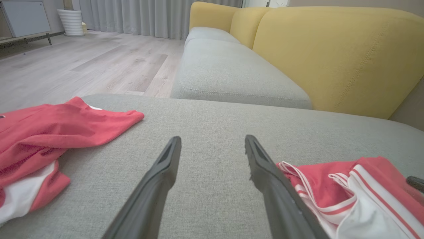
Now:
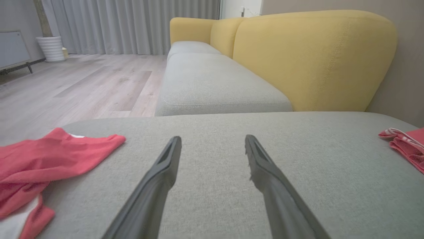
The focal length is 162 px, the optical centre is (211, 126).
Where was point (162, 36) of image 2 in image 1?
[181, 19]
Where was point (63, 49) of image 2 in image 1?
[83, 24]
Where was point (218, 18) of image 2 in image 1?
[241, 6]
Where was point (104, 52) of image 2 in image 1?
[122, 31]
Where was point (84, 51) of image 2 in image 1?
[102, 28]
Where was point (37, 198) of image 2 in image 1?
[53, 163]
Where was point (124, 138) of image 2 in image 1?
[142, 115]
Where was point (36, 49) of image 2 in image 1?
[57, 21]
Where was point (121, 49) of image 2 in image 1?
[139, 30]
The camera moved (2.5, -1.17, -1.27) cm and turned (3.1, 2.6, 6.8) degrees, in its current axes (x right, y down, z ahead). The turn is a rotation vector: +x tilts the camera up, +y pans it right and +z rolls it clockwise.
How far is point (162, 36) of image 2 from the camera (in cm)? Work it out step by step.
In image 1: (181, 19)
Lens distortion: small
With the camera's turn undone = (181, 19) rotated by (-3.1, -2.6, -6.8) degrees = (163, 35)
Disparity in x = 163 - 162 = 1 px, too small to triangulate
Estimated depth ≈ 328.9 cm
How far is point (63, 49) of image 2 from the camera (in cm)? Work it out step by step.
In image 1: (83, 24)
Lens distortion: too large to triangulate
Estimated depth ≈ 263.4 cm
